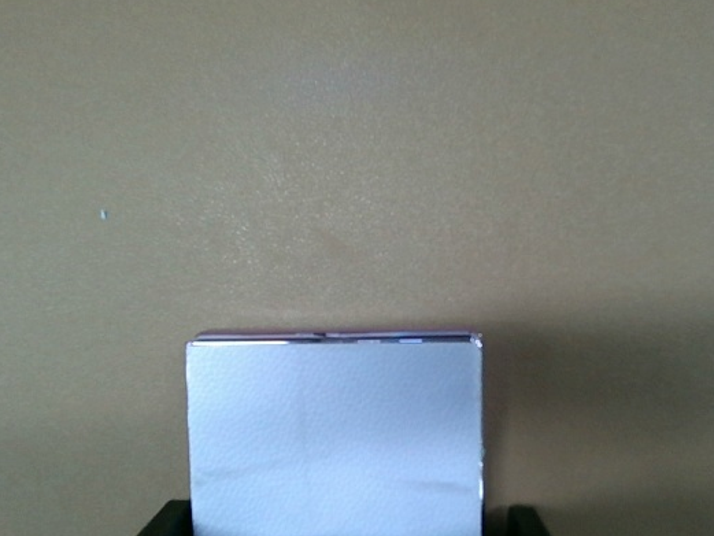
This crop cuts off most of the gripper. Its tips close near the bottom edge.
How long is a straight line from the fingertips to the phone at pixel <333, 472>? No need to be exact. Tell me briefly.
4 cm, roughly.
